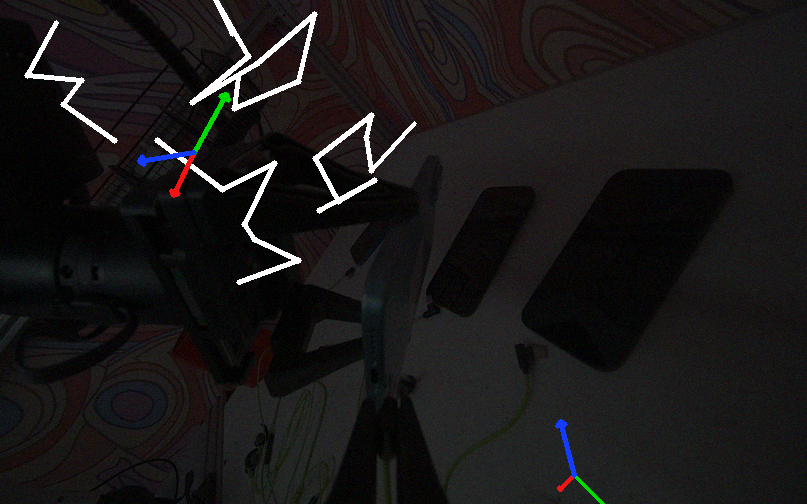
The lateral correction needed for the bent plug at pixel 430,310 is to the right.
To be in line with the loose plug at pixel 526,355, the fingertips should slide 0.103 meters to the right.
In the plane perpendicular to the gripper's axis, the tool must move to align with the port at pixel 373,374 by 0.006 meters to the left and 0.013 meters up.
